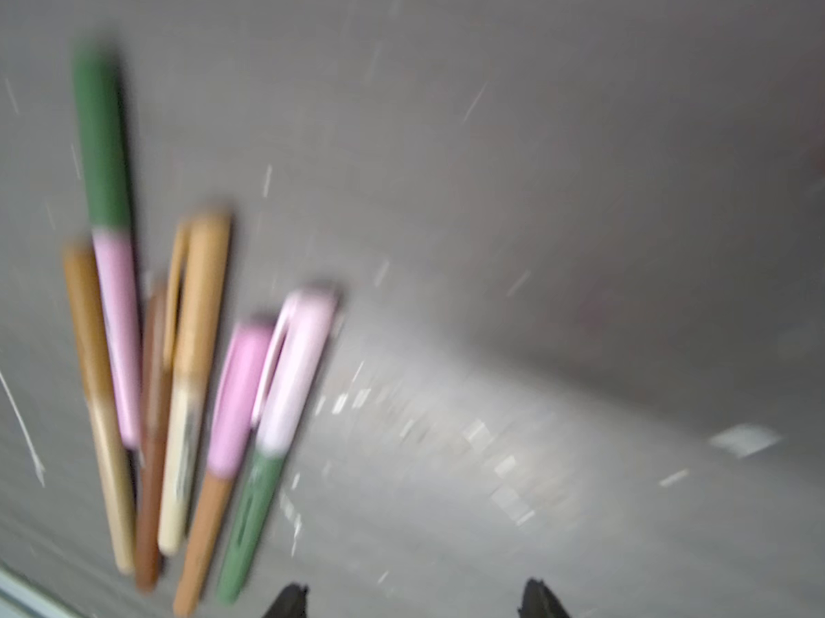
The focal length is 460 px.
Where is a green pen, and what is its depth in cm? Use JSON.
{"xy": [308, 312], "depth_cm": 15.3}
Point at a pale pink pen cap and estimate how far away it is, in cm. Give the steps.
Location: (249, 346)
Edge pixels: (219, 477), (253, 322)
Span in the image = sqrt((253 - 219)^2 + (477 - 322)^2) = 159 px
Actual span ≈ 5.9 cm
Depth = focal length * actual span / span in the image = 460 * 5.9 / 159 = 17.1 cm
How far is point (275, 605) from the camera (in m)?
0.085
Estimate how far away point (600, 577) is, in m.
0.157
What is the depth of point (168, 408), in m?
0.180
